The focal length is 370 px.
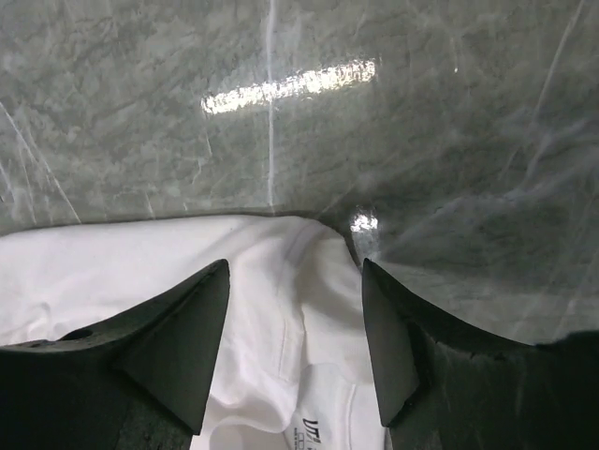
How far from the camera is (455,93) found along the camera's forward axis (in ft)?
0.393

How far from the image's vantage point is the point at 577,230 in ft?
0.403

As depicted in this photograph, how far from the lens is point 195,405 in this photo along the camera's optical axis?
0.106 m

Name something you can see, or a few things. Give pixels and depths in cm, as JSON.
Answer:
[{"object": "printed label", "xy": [314, 429], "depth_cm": 22.3}]

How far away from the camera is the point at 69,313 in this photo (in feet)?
0.880

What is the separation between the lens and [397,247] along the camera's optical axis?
5.96 inches

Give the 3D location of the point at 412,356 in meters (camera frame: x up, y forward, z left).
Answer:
(-0.027, 0.075, -0.022)

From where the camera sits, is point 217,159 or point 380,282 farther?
point 217,159

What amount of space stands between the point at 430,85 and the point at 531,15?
1.26 inches

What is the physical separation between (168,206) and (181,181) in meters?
0.019

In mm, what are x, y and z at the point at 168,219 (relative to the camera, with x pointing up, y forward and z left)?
(2, 196, 74)

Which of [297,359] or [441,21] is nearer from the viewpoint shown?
[441,21]

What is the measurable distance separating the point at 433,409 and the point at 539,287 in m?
0.098

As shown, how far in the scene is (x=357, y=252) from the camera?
160mm

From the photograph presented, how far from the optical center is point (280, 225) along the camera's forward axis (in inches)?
6.51

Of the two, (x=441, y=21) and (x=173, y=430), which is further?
(x=441, y=21)

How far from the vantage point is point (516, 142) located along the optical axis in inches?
4.68

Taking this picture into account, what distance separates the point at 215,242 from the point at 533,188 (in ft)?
0.458
